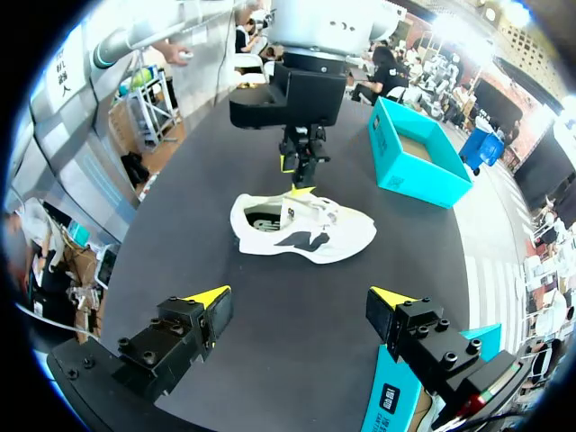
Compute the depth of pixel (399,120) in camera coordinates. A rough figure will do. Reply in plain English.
Looks like 0.63 m.
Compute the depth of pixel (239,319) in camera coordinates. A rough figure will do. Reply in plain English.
Looks like 0.30 m.
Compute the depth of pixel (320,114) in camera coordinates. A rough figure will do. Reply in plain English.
Looks like 0.17 m.
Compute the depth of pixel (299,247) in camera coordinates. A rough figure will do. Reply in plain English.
Looks like 0.35 m.
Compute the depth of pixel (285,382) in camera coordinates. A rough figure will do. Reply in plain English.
Looks like 0.25 m.
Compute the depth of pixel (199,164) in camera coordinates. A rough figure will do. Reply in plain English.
Looks like 0.47 m.
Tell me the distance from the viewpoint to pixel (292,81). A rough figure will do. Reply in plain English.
Somewhere near 0.13 m.
